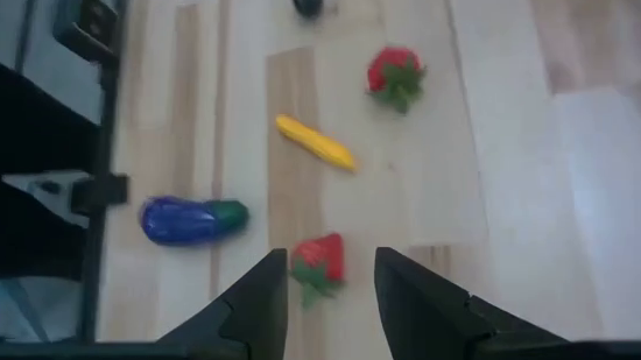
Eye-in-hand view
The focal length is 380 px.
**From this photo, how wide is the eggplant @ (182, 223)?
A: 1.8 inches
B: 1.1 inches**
B

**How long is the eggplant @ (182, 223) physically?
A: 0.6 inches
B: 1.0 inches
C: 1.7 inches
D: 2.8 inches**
D

